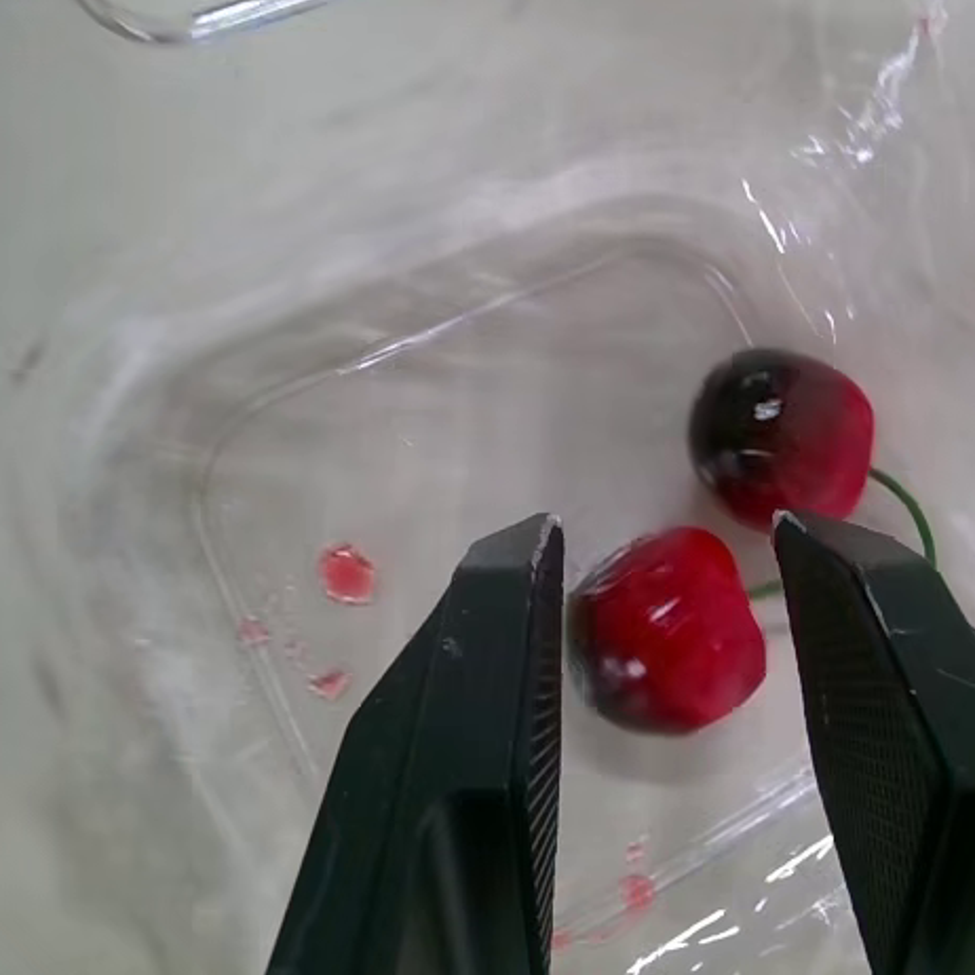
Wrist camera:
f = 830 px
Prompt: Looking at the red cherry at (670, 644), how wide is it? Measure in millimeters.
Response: 25 mm

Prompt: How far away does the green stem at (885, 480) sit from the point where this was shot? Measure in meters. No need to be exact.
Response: 0.15 m

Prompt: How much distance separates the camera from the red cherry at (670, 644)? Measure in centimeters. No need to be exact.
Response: 11 cm

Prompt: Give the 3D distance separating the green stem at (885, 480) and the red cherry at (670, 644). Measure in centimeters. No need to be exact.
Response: 6 cm

